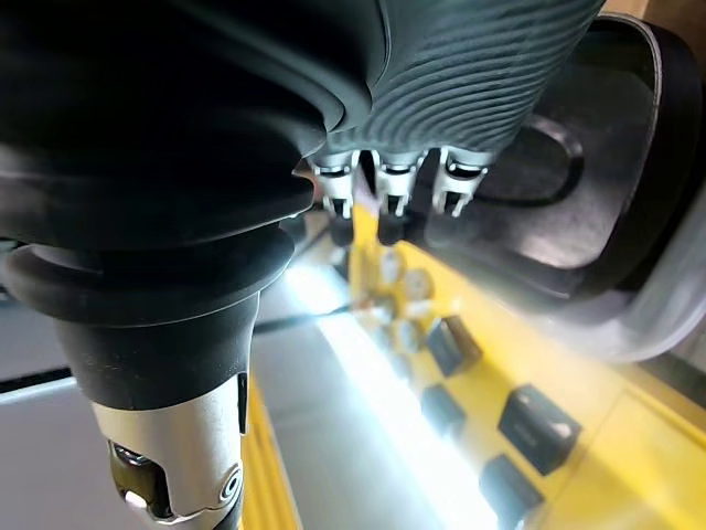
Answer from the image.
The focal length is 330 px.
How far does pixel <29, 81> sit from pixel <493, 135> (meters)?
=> 0.103 m
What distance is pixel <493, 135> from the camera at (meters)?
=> 0.099 m
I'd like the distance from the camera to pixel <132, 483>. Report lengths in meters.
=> 0.080 m
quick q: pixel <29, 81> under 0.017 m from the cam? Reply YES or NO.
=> NO
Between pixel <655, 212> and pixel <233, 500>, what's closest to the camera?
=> Pixel <233, 500>
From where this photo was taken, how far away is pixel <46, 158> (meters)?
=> 0.041 m
